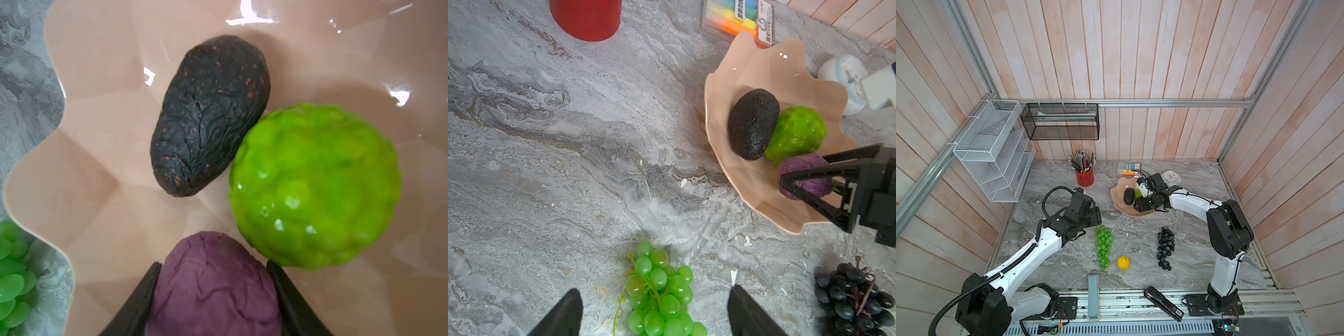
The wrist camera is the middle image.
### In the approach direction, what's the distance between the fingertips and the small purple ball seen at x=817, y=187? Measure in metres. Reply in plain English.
In the gripper's forward direction, the gap from the tips to the small purple ball seen at x=817, y=187 measures 0.139 metres.

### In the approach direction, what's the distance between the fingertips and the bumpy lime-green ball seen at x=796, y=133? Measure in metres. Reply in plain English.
In the gripper's forward direction, the gap from the tips to the bumpy lime-green ball seen at x=796, y=133 measures 0.196 metres.

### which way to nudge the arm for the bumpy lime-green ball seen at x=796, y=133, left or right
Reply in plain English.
Relative to the end effector, the bumpy lime-green ball seen at x=796, y=133 falls on the right.

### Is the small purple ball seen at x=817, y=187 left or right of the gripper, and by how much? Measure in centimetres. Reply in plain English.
The left/right displacement of the small purple ball seen at x=817, y=187 relative to the tool tip is 18.6 centimetres to the right.

